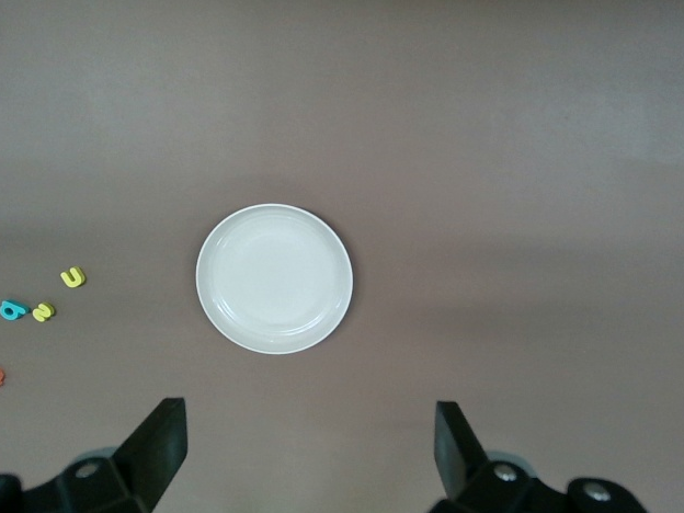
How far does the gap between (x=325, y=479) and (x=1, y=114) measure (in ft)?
2.15

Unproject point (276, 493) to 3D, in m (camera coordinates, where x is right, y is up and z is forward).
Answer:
(-0.099, -0.361, 0.641)

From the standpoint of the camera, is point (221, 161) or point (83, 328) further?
point (83, 328)

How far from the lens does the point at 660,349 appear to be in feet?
1.92

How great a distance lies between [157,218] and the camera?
0.55 m

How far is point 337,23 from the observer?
0.49 metres

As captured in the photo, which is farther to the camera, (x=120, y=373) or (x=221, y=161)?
(x=120, y=373)

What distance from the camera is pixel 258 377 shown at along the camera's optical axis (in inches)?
23.53

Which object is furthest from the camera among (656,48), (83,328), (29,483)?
(29,483)

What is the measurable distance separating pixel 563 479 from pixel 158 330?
63.3 centimetres

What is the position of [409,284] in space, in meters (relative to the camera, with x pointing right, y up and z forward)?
(0.090, -0.037, 0.566)

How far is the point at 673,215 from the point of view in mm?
543

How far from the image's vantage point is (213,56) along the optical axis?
0.50 meters

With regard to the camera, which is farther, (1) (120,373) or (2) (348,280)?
(1) (120,373)

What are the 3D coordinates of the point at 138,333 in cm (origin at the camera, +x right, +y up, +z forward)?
(-28.1, -10.7, 58.4)

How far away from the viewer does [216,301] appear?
1.845ft

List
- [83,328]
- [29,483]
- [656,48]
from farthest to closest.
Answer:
[29,483] > [83,328] > [656,48]

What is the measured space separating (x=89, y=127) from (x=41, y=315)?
0.854ft

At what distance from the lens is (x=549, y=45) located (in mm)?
498

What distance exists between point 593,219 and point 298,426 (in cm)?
49.3

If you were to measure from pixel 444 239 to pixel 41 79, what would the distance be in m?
0.54

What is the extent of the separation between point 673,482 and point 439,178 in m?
0.58

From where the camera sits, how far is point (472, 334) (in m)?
0.58
